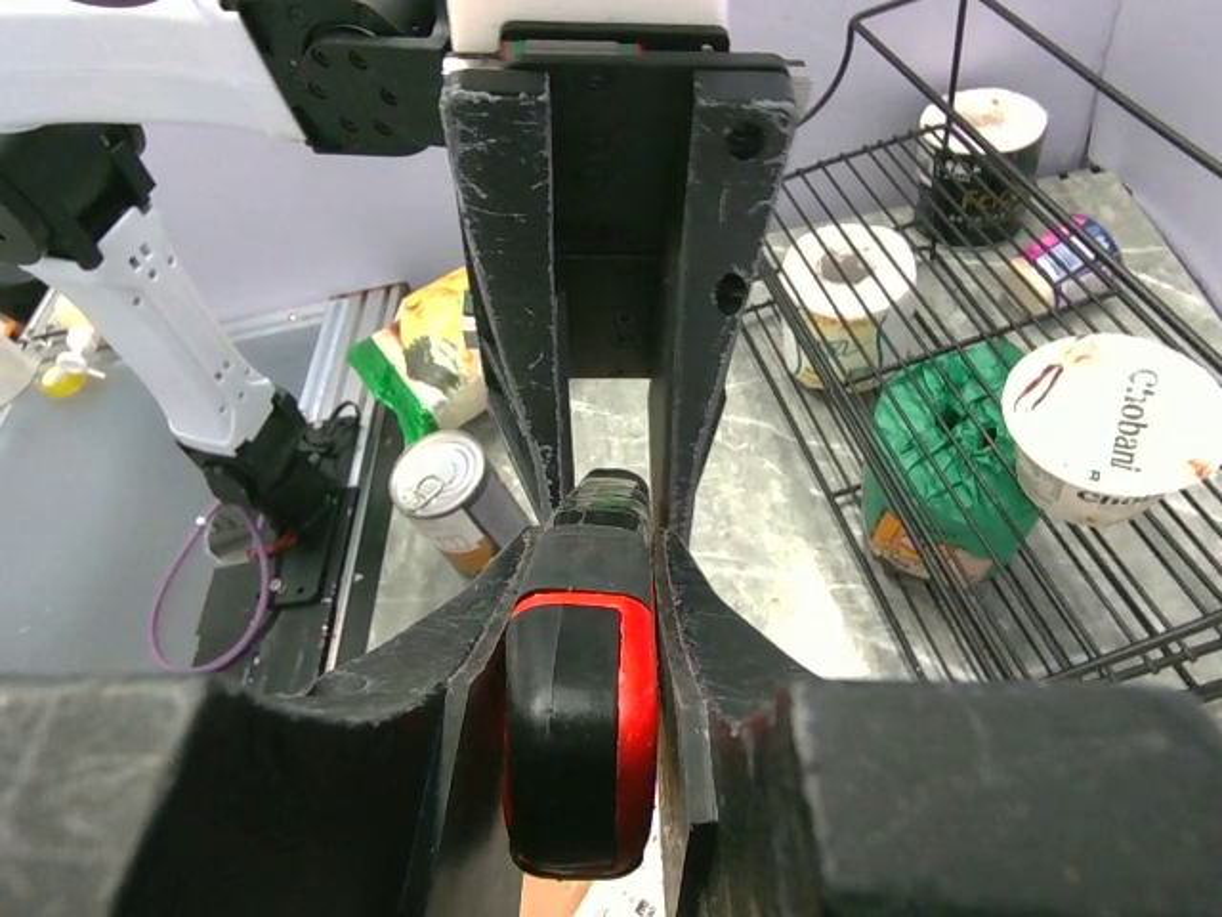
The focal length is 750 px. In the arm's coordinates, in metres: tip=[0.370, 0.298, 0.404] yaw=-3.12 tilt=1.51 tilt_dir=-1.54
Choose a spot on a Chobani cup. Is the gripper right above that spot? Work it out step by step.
Chobani cup: at (1110, 415)
Where the gripper would land: (598, 547)
Offset right in the picture: about 0.201 m
Offset up in the picture: about 0.155 m
Picture right, in the arm's axes = (cos(yaw), sin(yaw)) = (cos(-3.12), sin(-3.12)) = (-1.000, -0.022)
Picture up, in the arm's axes = (-sin(yaw), cos(yaw)) = (0.022, -1.000)
Move = offset right * picture right + offset up * picture up = 0.201 * (-1.000, -0.022) + 0.155 * (0.022, -1.000) = (-0.198, -0.159) m
Target = tip + move = (0.370, 0.298) + (-0.198, -0.159) = (0.172, 0.139) m
Distance to move = sqrt((-0.198)^2 + (-0.159)^2) = 0.254 m
Lined up (within 0.02 m)? 0.254 >= 0.02, so no
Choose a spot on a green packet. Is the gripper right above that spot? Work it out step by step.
Green packet: at (940, 402)
Where the gripper would land: (598, 547)
Offset right in the picture: about 0.147 m
Offset up in the picture: about 0.226 m
Picture right, in the arm's axes = (cos(yaw), sin(yaw)) = (cos(-3.12), sin(-3.12)) = (-1.000, -0.022)
Picture up, in the arm's axes = (-sin(yaw), cos(yaw)) = (0.022, -1.000)
Move = offset right * picture right + offset up * picture up = 0.147 * (-1.000, -0.022) + 0.226 * (0.022, -1.000) = (-0.142, -0.229) m
Target = tip + move = (0.370, 0.298) + (-0.142, -0.229) = (0.228, 0.069) m
Distance to move = sqrt((-0.142)^2 + (-0.229)^2) = 0.269 m
Lined up (within 0.02 m)? 0.269 >= 0.02, so no
